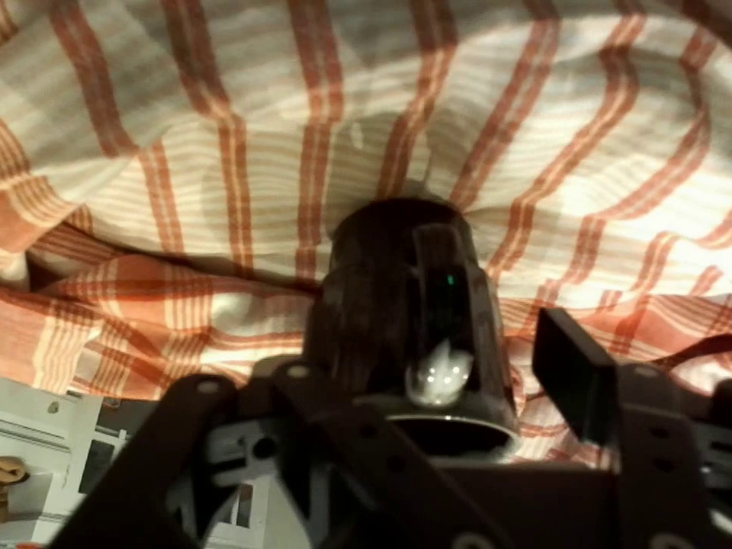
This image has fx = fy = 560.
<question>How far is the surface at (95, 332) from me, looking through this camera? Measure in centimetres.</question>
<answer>22.7 centimetres</answer>
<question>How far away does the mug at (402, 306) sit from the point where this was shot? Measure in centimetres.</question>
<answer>16.7 centimetres</answer>
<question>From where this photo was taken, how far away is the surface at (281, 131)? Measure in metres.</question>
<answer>0.179 metres</answer>
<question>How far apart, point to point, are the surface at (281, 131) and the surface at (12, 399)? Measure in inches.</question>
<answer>71.9 inches</answer>
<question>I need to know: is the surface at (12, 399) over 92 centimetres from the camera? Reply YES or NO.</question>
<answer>YES</answer>
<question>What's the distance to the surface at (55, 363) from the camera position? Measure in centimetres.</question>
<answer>25.9 centimetres</answer>
